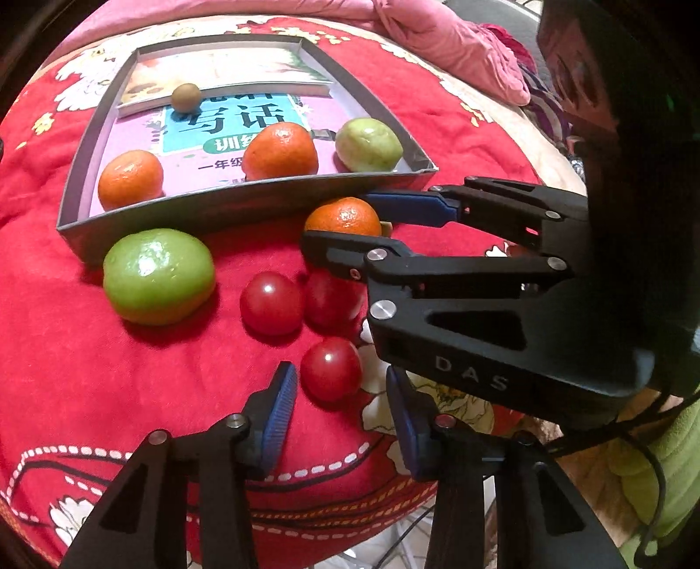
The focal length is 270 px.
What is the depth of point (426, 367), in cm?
6.7
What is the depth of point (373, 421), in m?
0.13
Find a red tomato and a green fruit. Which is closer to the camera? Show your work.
Red tomato: at (271, 301), depth ≈ 11.4 cm
Green fruit: at (159, 273), depth ≈ 8.7 cm
Comparison: 8.7 < 11.4
Closer to the camera: green fruit
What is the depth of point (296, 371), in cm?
12.0
